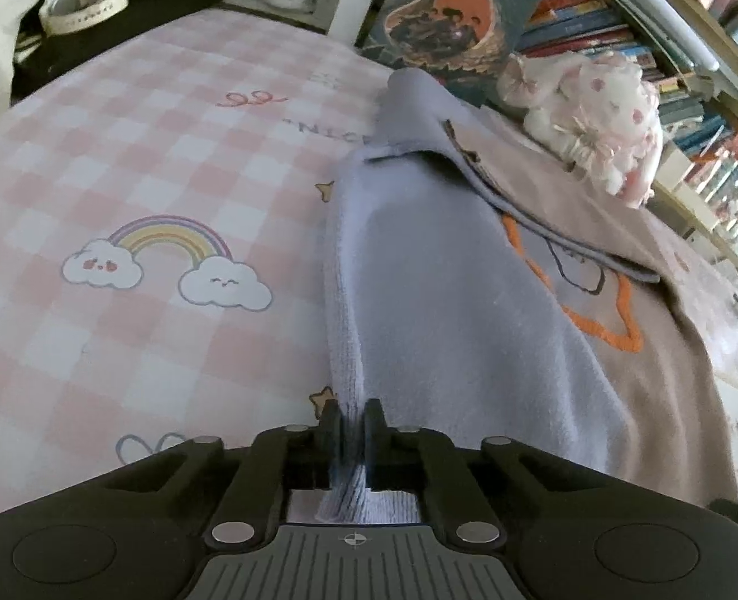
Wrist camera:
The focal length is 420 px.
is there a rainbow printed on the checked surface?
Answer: yes, there's a rainbow between two smiling clouds.
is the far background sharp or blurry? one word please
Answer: blurry
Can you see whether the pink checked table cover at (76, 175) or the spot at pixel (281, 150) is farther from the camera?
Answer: spot at pixel (281, 150)
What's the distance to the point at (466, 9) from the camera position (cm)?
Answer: 39.6
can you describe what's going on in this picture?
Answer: a black gripper is holding the edge of a partly folded garment, which is lavender and brown with an orange outline on it. it's lying on a pink and white checked surface with cute cartoon prints. behind it there's a soft toy and shelves packed with books.
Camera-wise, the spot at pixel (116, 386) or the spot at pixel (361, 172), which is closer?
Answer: spot at pixel (116, 386)
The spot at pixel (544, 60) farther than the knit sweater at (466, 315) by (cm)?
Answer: 24.3
